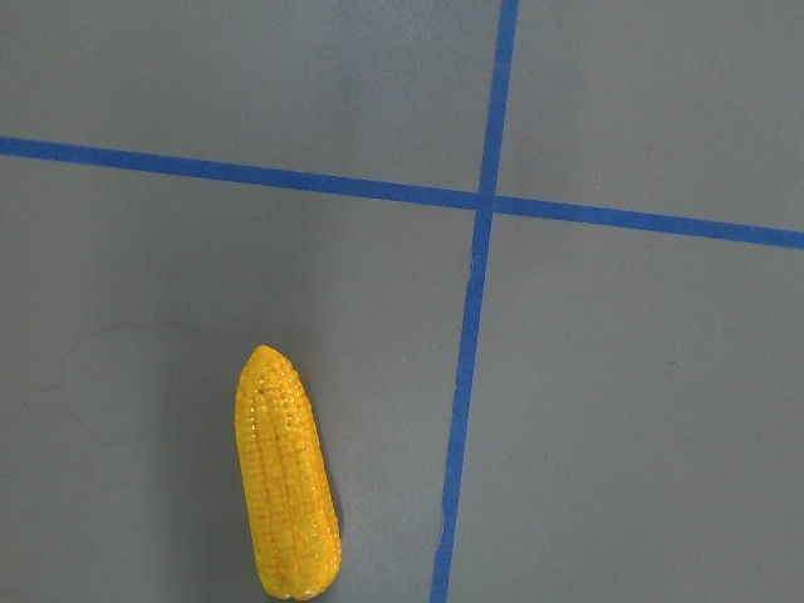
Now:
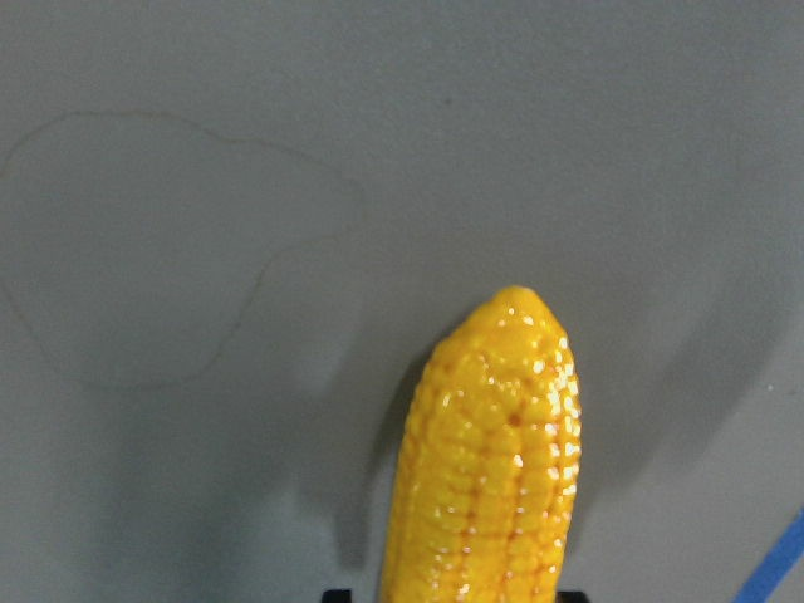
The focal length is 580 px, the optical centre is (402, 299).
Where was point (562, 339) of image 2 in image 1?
[281, 359]
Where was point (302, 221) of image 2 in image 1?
[180, 348]
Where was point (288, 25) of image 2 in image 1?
[155, 280]
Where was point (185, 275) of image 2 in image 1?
[140, 384]
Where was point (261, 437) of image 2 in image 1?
[190, 448]
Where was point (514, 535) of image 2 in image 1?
[277, 438]
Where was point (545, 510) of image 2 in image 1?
[286, 425]
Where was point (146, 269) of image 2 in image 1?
[125, 387]
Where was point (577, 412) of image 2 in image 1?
[293, 385]
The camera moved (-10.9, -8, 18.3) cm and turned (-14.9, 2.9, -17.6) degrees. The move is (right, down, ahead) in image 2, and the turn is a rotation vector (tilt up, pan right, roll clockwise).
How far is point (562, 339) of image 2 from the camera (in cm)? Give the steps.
In image 1: (281, 359)
Lens distortion: small
With the camera's turn undone = (281, 359) rotated by (14.9, -2.9, 17.6) degrees = (259, 164)
Disparity in x = 259 - 562 = -303 px
Pixels from centre = 259 - 402 = -143 px
Depth = (focal length * move right - pixels from centre * move ahead) / disparity = (580 * (-10.9) - (-143) * 18.3) / (-303) = (-6322 - (-2616.9)) / (-303) = -3705.1 / (-303) = 12.2 cm
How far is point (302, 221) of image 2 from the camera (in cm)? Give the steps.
In image 1: (180, 348)
Lens distortion: small
With the camera's turn undone = (180, 348) rotated by (14.9, -2.9, 17.6) degrees = (158, 119)
Disparity in x = 158 - 302 = -144 px
Pixels from centre = 158 - 402 = -244 px
Depth = (focal length * move right - pixels from centre * move ahead) / disparity = (580 * (-10.9) - (-244) * 18.3) / (-144) = (-6322 - (-4465.2)) / (-144) = -1856.8 / (-144) = 12.9 cm
